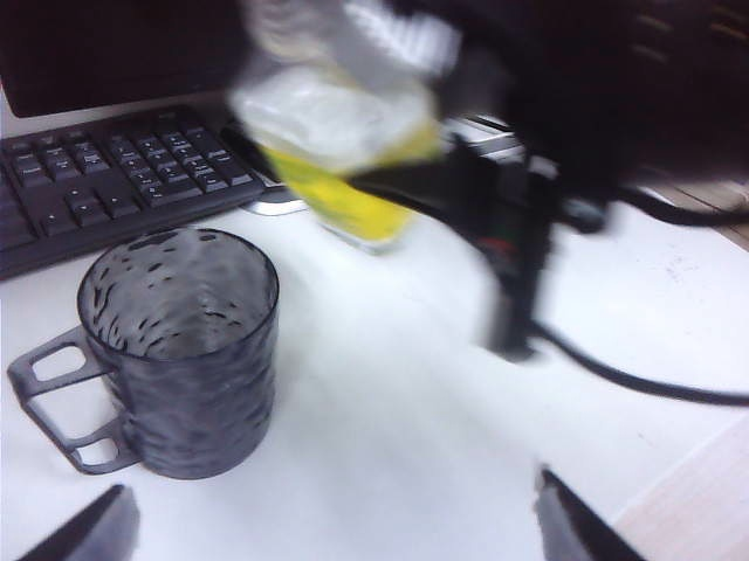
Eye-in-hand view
Query: Where is the bottle at pixel <335, 139> vertically relative to where my hand is pointing, in the wrist camera image?
[A] up: 3.1 centimeters [B] down: 3.1 centimeters
Result: [A] up: 3.1 centimeters
Query: How far does the arm still need to advance before the fingertips are even with the bottle at pixel <335, 139>?
[A] 53.6 centimeters [B] 109.1 centimeters [C] 12.9 centimeters [D] 26.3 centimeters
Result: [C] 12.9 centimeters
